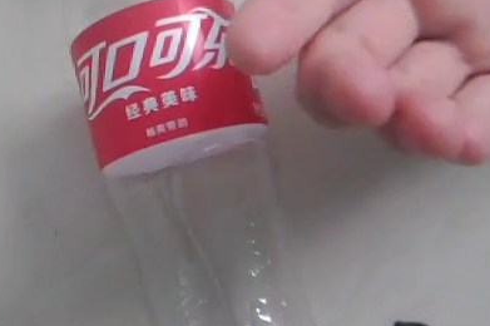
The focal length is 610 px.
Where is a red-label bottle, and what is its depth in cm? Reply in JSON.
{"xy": [197, 242], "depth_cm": 25.0}
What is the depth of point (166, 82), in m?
0.193
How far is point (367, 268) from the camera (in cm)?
24.5
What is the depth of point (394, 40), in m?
0.161
